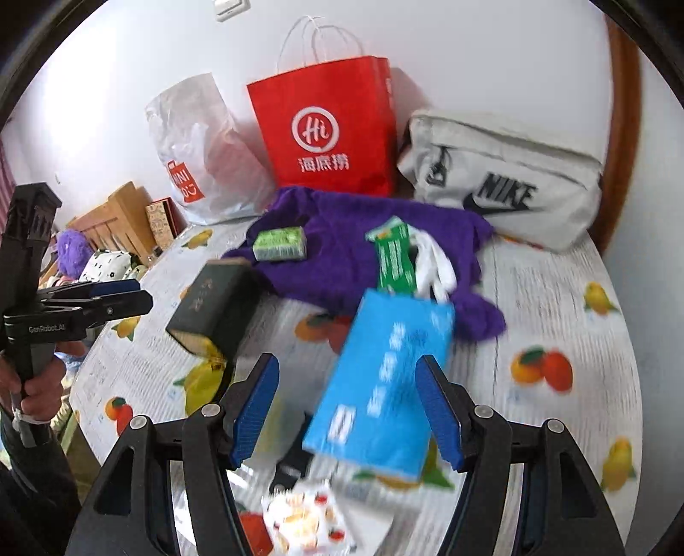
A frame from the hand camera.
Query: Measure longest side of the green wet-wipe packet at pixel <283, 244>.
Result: around 0.078 meters
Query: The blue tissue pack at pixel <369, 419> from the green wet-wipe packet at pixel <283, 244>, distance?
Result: around 0.271 meters
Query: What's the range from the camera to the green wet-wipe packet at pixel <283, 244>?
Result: around 0.363 meters
